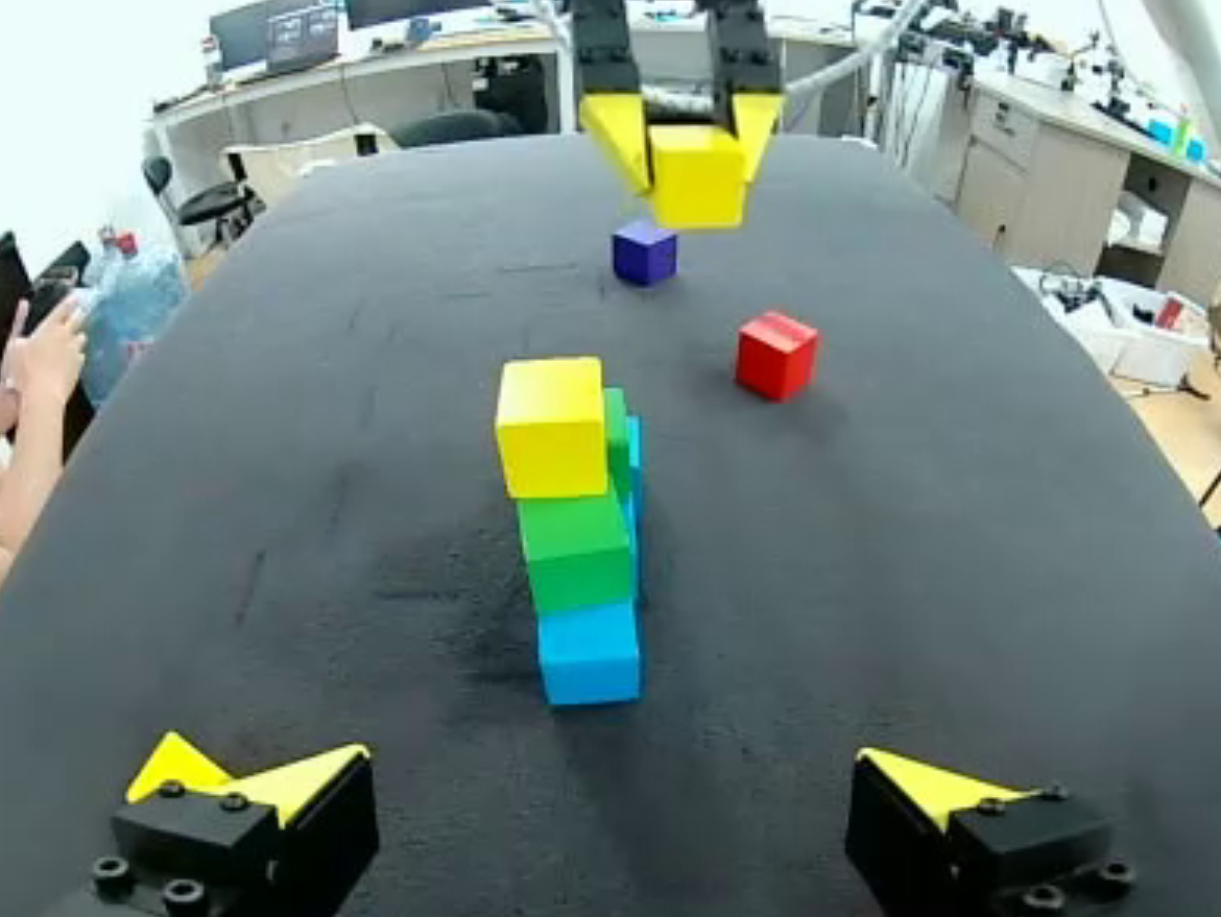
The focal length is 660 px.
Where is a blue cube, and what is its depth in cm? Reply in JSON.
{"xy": [590, 646], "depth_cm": 20.2}
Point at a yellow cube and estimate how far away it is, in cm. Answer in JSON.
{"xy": [555, 395], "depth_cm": 18.9}
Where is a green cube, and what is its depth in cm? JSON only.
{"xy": [574, 536], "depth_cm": 19.3}
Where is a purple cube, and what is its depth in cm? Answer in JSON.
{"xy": [646, 251], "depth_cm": 39.1}
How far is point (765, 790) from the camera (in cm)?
19.7
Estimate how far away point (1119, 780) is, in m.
0.181
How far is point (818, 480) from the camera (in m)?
0.289
